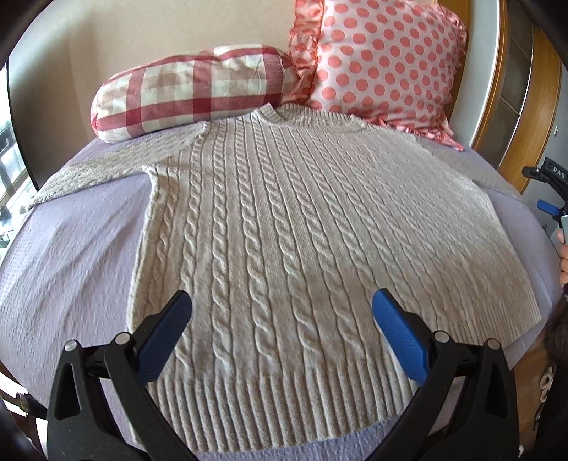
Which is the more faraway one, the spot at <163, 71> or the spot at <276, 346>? the spot at <163, 71>
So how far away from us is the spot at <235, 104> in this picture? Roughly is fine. 34 cm
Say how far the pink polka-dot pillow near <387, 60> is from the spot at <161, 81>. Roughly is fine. 45 cm
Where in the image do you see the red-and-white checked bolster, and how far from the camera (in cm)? <192, 92>, 30 cm
